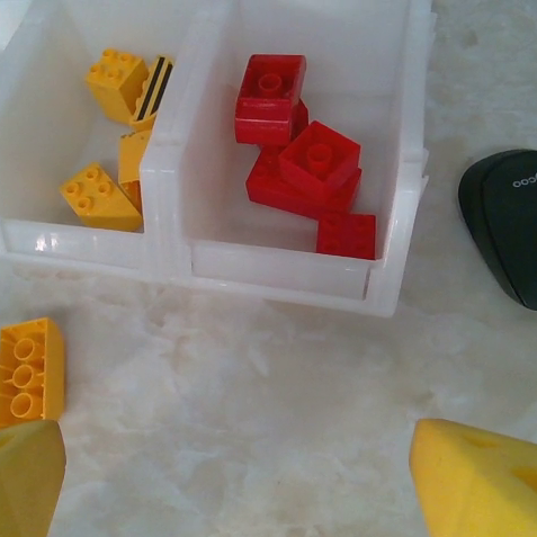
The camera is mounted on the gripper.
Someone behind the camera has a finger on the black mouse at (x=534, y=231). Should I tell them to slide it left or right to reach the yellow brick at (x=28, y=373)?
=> Left.
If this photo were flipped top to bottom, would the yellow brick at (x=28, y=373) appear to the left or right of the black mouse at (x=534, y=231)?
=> Left.
